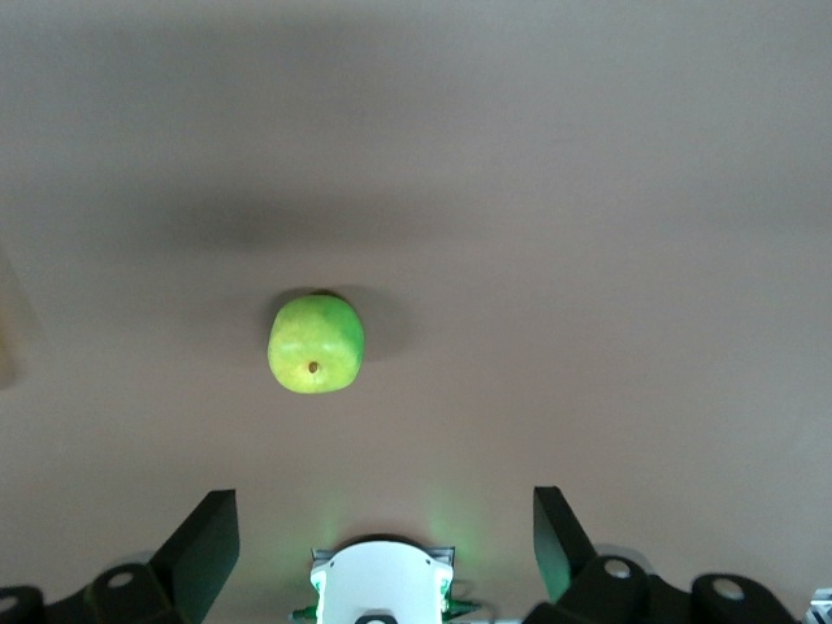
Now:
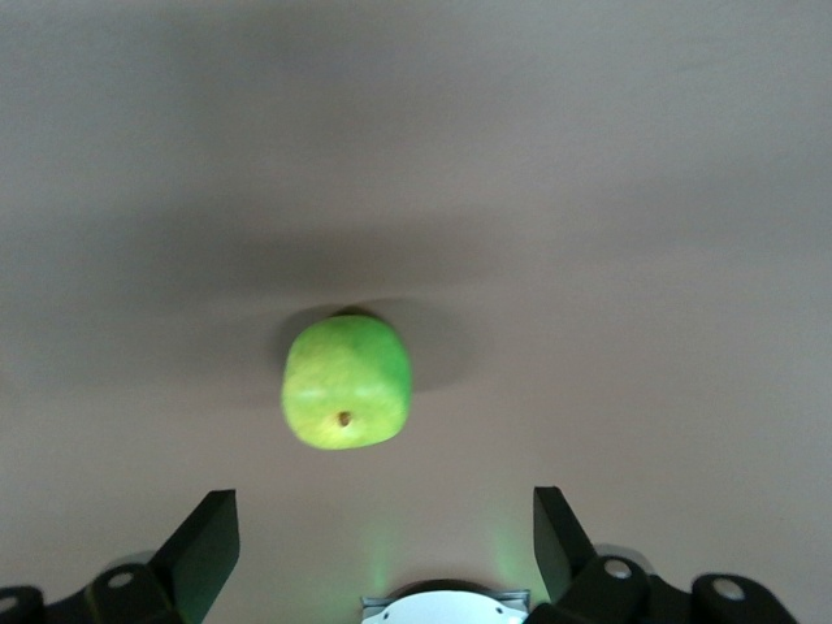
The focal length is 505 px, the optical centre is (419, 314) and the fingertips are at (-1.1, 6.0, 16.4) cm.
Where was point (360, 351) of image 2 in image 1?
[328, 318]
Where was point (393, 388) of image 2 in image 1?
[350, 346]
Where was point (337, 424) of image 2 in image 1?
[307, 371]
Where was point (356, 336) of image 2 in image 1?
[326, 307]
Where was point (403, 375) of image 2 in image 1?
[358, 338]
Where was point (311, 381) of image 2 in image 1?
[291, 336]
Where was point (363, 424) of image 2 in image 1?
[326, 372]
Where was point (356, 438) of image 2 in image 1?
[321, 383]
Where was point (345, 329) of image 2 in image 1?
[318, 302]
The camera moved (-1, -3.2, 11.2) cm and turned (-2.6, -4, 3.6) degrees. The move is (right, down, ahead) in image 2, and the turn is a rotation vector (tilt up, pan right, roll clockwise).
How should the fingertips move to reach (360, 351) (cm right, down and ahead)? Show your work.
Match in image 1: (328, 318)
Lens distortion: small
Without the rotation = (328, 318) rotated by (2.6, 4, -3.6) degrees = (364, 300)
Parallax in y = 300 - 351 = -51 px
Pixels from centre = 300 - 314 = -14 px
Depth = (focal length * move down - pixels from centre * move ahead) / parallax = (505 * (-3.2) - (-14) * 11.2) / (-51) = (-1616 - (-156.8)) / (-51) = -1459.2 / (-51) = 28.6 cm
Right of the camera = (x - centre x) * depth / focal length = (360 - 419) * 28.6 / 505 = -3.3 cm
Down from the camera = (y - centre y) * depth / focal length = (351 - 314) * 28.6 / 505 = 2.1 cm
Offset = (right, down, depth) - fingertips = (-3.3, 2.1, 28.6) - (-1.1, 6.0, 16.4) = (-2.2, -3.9, 12.2) cm
Between the fingers? no
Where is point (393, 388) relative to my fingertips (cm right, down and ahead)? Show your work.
Match in image 1: (350, 346)
Lens distortion: small
Without the rotation = (350, 346) rotated by (2.6, 4, -3.6) degrees = (387, 326)
Parallax in y = 326 - 388 = -62 px
Pixels from centre = 326 - 314 = 12 px
Depth = (focal length * move down - pixels from centre * move ahead) / parallax = (505 * (-3.2) - 12 * 11.2) / (-62) = (-1616 - 134.4) / (-62) = -1750.4 / (-62) = 28.2 cm
Right of the camera = (x - centre x) * depth / focal length = (393 - 419) * 28.2 / 505 = -1.5 cm
Down from the camera = (y - centre y) * depth / focal length = (388 - 314) * 28.2 / 505 = 4.1 cm
Offset = (right, down, depth) - fingertips = (-1.5, 4.1, 28.2) - (-1.1, 6.0, 16.4) = (-0.4, -1.9, 11.8) cm
Between the fingers? no
